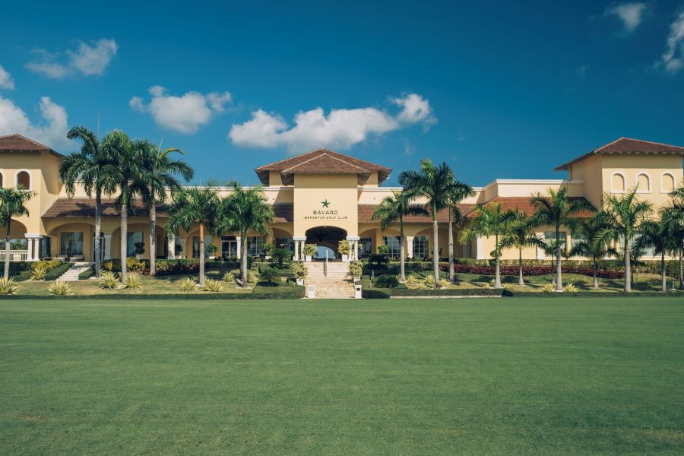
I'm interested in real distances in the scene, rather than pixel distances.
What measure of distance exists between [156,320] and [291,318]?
3843mm

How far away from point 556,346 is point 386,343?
346 centimetres

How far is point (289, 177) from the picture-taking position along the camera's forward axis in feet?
140

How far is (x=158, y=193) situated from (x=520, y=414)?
32822mm

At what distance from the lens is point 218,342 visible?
11109 mm

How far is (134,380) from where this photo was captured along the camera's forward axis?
311 inches

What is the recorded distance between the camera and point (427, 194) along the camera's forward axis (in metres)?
32.8

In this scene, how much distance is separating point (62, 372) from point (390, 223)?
30.5 metres

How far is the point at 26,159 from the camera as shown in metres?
39.5

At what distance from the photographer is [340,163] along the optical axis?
41312 mm

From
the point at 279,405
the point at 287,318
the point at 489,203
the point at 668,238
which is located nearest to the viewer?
the point at 279,405

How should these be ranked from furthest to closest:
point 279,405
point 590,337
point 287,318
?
1. point 287,318
2. point 590,337
3. point 279,405

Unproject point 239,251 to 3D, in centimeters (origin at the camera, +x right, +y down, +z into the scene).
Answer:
(-820, 185, 4194)

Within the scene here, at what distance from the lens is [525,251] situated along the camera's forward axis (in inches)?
1614

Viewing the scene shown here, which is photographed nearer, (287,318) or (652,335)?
(652,335)

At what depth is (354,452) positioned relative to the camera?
5.32 m

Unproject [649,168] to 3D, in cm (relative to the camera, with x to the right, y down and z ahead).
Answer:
(2350, -456, 4025)

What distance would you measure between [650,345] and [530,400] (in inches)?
219

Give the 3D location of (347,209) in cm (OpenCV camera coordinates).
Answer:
(44, -145, 4103)

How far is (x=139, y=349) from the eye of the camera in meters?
10.2

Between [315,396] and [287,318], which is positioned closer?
[315,396]

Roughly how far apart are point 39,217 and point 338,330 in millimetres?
34709

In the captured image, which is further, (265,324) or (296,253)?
(296,253)
